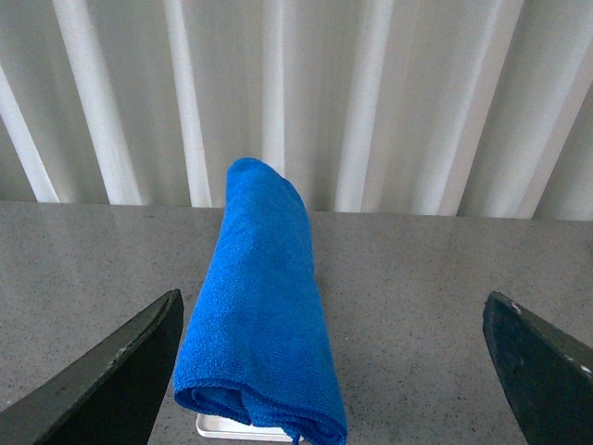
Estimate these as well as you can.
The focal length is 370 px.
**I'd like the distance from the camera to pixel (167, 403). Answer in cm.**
Its depth is about 36.0 cm.

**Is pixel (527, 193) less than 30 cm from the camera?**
nope

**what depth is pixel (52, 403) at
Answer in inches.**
About 2.4 in from the camera.

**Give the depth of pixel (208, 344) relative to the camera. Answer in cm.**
Around 23.9 cm.

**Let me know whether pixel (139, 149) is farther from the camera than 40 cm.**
yep

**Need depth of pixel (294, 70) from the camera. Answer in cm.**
It's roughly 55.8 cm from the lens.

